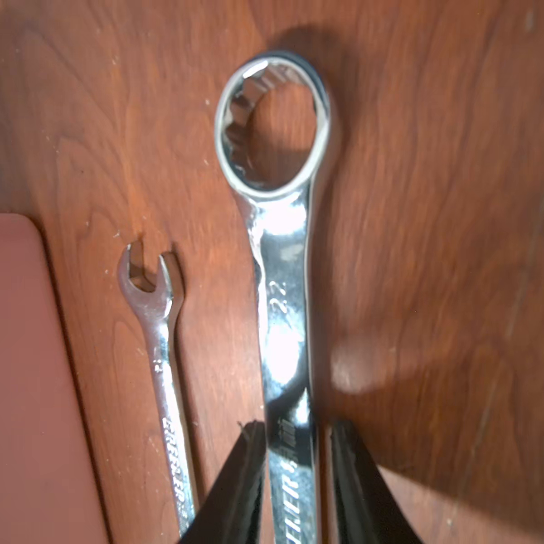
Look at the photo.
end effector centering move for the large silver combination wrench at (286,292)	0.5 centimeters left, 4.6 centimeters up
